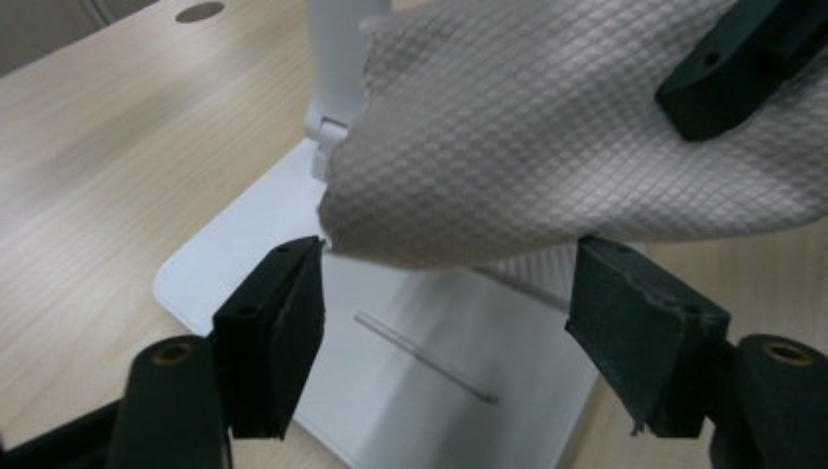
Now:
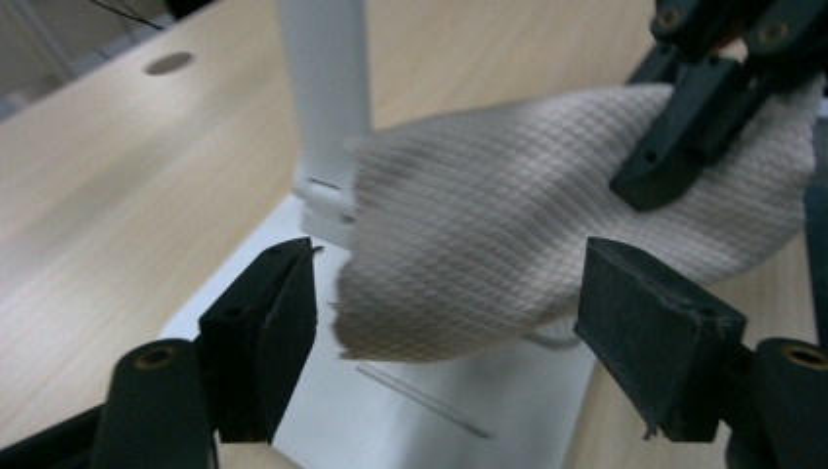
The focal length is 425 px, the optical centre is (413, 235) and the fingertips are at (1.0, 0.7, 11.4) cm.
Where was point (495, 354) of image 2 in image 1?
[501, 310]
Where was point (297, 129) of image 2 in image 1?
[312, 61]
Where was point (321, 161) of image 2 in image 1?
[335, 95]
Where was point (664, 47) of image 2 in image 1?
out of view
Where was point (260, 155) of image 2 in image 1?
[280, 103]
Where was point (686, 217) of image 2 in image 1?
[744, 151]
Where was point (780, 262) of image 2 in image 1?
out of view
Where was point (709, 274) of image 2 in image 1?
[765, 219]
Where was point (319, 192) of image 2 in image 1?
[331, 131]
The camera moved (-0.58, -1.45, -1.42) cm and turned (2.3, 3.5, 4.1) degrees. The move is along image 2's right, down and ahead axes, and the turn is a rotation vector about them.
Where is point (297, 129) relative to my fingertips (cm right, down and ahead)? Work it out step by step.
Match in image 1: (312, 61)
Lens distortion: small
Corrected for the turn = (312, 61) rotated by (-2.3, -3.5, -4.1) degrees = (274, 86)
Shift in y = 86 - 129 = -43 px
Pixels from centre = 86 - 235 = -149 px
Depth = (focal length * move down - pixels from centre * move ahead) / shift = (425 * (-1.45) - (-149) * (-1.42)) / (-43) = (-616.25 - 211.58) / (-43) = -827.83 / (-43) = 19.3 cm
Right of the camera = (x - centre x) * depth / focal length = (297 - 413) * 19.3 / 425 = -5.3 cm
Down from the camera = (y - centre y) * depth / focal length = (129 - 235) * 19.3 / 425 = -4.8 cm
From the fingertips = (right, down, depth) - fingertips = (-5.3, -4.8, 19.3) - (1.0, 0.7, 11.4) = (-6.3, -5.5, 7.9) cm
Between the fingers? no
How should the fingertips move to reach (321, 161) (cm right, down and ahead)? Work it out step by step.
Match in image 1: (335, 95)
Lens distortion: small
Corrected for the turn = (335, 95) rotated by (-2.3, -3.5, -4.1) degrees = (300, 119)
Shift in y = 119 - 161 = -42 px
Pixels from centre = 119 - 235 = -116 px
Depth = (focal length * move down - pixels from centre * move ahead) / shift = (425 * (-1.45) - (-116) * (-1.42)) / (-42) = (-616.25 - 164.72) / (-42) = -780.97 / (-42) = 18.6 cm
Right of the camera = (x - centre x) * depth / focal length = (321 - 413) * 18.6 / 425 = -4.0 cm
Down from the camera = (y - centre y) * depth / focal length = (161 - 235) * 18.6 / 425 = -3.2 cm
From the fingertips = (right, down, depth) - fingertips = (-4.0, -3.2, 18.6) - (1.0, 0.7, 11.4) = (-5.0, -3.9, 7.2) cm
Between the fingers? no
